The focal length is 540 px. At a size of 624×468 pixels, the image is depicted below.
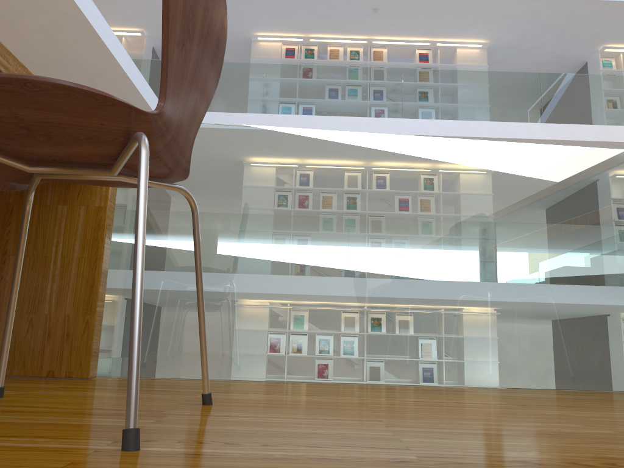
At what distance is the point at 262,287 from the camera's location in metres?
1.58

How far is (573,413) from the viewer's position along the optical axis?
38.7 inches

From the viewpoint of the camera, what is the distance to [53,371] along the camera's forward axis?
1.38 m

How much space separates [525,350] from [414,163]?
655mm

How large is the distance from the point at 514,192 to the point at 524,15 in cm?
703

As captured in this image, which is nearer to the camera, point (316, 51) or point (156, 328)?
point (156, 328)

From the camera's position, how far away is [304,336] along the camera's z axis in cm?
156

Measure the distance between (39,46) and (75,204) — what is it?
15.3 ft

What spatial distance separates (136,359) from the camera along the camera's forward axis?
56 cm

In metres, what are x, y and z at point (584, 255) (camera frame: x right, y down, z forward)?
(0.85, 0.07, 1.69)

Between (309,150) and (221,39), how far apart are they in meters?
0.75

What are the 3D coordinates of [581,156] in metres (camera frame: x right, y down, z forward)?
(0.87, -0.25, 1.75)

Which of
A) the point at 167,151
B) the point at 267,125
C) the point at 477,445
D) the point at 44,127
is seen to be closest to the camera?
the point at 477,445

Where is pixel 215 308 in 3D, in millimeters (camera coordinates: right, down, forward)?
(-278, 213, 1555)

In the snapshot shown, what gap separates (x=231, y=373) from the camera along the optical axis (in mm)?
1523

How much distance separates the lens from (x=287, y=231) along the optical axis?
1617 millimetres

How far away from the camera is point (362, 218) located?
165 centimetres

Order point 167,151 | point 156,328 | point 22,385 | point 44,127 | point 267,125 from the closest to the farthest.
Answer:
point 44,127 → point 167,151 → point 22,385 → point 156,328 → point 267,125

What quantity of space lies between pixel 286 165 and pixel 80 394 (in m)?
0.89

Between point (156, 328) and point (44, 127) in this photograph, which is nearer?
point (44, 127)

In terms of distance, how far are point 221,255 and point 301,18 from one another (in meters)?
7.06

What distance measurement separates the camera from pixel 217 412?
0.83 metres

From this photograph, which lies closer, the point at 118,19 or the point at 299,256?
the point at 299,256
